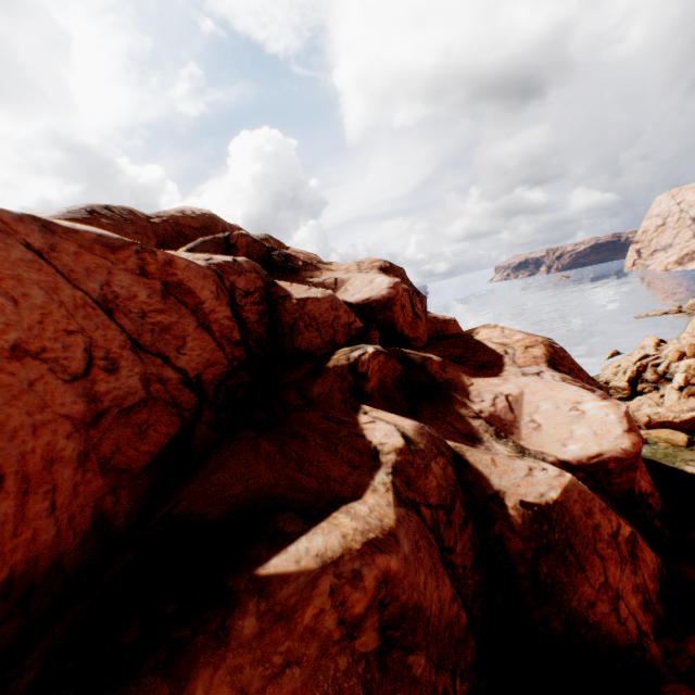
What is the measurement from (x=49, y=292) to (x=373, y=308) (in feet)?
57.6

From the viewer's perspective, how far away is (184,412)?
50.4ft

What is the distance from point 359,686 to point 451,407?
12.8m

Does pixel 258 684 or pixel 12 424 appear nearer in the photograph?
pixel 258 684

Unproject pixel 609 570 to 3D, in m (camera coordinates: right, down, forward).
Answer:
(9.25, 7.87, 12.26)

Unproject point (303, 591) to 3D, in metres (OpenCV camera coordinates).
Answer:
(-0.88, 4.88, 6.96)

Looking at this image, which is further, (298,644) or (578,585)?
(578,585)

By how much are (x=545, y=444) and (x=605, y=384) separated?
3443 centimetres

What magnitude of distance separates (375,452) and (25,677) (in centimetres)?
947

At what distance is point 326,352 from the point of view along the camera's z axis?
19516 millimetres

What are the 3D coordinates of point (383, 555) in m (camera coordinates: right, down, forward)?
(0.84, 4.80, 8.02)

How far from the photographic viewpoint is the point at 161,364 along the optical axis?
49.9 ft

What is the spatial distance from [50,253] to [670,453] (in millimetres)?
43709

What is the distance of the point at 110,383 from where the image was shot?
41.1 feet

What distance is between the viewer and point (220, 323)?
18.6 m

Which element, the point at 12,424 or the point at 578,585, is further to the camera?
the point at 578,585

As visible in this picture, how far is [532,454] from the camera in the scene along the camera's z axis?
51.5 feet

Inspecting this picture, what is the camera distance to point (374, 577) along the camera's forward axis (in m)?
7.75

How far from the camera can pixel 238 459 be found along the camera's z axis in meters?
11.9

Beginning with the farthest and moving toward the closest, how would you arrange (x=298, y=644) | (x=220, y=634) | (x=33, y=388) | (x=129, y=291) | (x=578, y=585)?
1. (x=129, y=291)
2. (x=578, y=585)
3. (x=33, y=388)
4. (x=298, y=644)
5. (x=220, y=634)

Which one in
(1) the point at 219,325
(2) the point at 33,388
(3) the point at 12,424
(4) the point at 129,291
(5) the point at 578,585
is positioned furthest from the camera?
(1) the point at 219,325

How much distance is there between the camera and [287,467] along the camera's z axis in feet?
38.6

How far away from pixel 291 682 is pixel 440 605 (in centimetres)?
508
